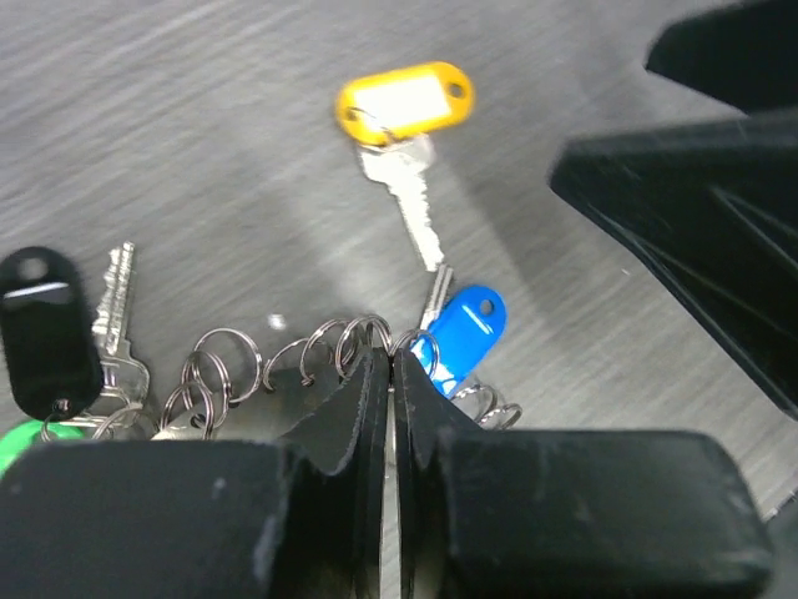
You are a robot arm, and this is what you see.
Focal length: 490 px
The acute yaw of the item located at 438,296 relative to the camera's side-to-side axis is 67 deg.
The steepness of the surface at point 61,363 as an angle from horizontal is 2 deg.
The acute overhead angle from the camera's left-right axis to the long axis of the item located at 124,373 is 84 deg.
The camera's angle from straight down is 16 deg.
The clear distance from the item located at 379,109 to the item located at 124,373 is 7.3 cm.
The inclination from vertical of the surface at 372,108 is 88 deg.
